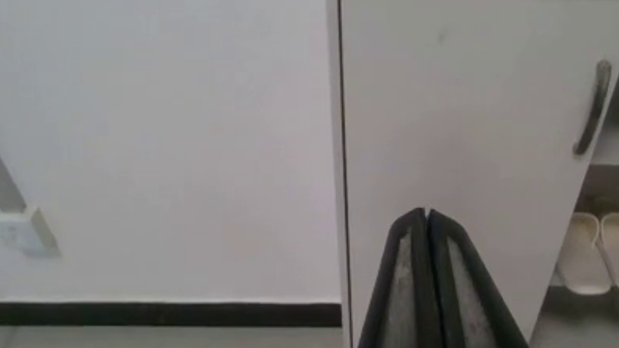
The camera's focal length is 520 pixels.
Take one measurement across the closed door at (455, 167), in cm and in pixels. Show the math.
Actual size ≈ 22.3 cm
Endpoints: (347, 167), (588, 167)
Size in pixels = 588 − 347 = 241 px
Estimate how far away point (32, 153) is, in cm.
76.9
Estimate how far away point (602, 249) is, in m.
0.732
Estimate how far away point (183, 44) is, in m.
0.668
